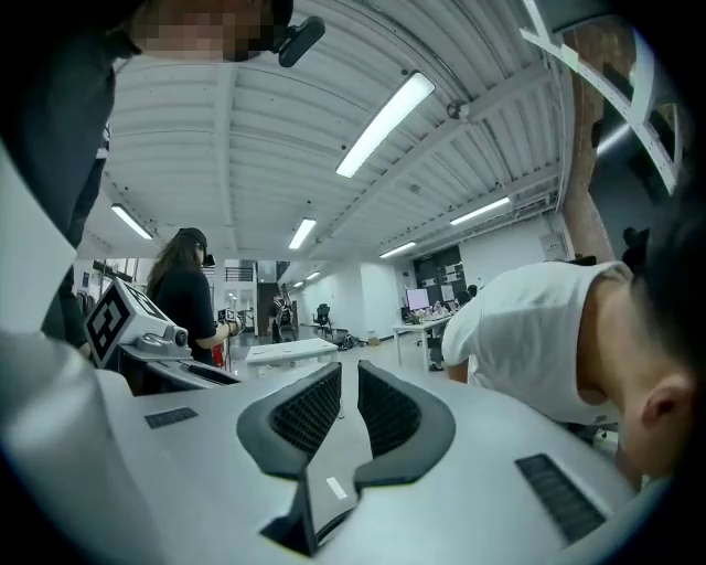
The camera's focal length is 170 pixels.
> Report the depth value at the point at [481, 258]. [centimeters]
388.9 centimeters
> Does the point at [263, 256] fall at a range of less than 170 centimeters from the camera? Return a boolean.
false
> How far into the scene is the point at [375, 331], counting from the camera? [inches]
184.4 inches
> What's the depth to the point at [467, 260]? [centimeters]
421.9 centimeters
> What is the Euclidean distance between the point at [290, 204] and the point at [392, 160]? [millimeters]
1782 millimeters
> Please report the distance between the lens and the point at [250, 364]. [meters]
1.167 meters
